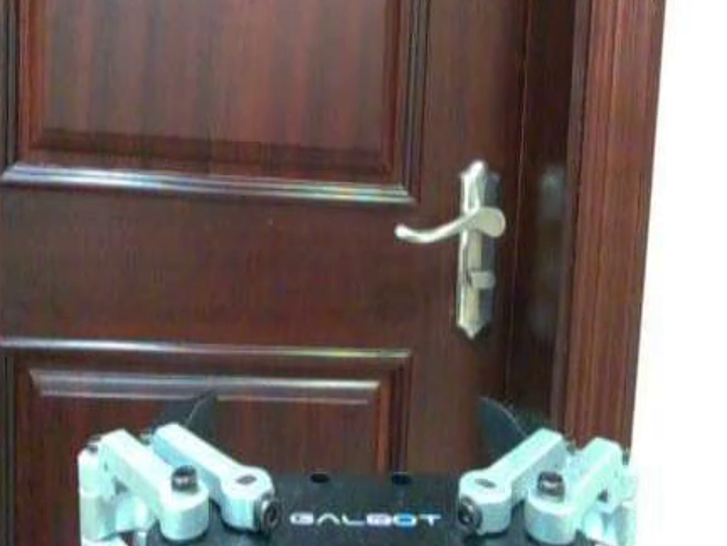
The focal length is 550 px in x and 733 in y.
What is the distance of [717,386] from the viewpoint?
62.9cm

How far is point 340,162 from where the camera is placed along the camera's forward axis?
0.631m

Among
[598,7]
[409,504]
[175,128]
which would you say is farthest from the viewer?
[175,128]

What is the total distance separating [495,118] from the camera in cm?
64.7

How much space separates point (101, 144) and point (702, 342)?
2.219 feet

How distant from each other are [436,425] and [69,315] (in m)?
0.441

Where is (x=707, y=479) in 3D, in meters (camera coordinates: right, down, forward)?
(0.374, 0.168, 0.642)

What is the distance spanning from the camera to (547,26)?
599mm

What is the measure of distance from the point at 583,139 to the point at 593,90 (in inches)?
1.43

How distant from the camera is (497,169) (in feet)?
2.145

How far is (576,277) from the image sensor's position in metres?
0.563

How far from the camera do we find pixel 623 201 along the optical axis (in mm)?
553

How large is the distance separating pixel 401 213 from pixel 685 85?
0.306 m

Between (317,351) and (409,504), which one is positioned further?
(317,351)

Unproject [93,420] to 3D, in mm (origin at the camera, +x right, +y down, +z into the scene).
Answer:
(-314, 128, 625)

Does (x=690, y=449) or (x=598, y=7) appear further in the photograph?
(x=690, y=449)

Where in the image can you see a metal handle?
[463, 231]

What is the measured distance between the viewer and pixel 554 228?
584 millimetres
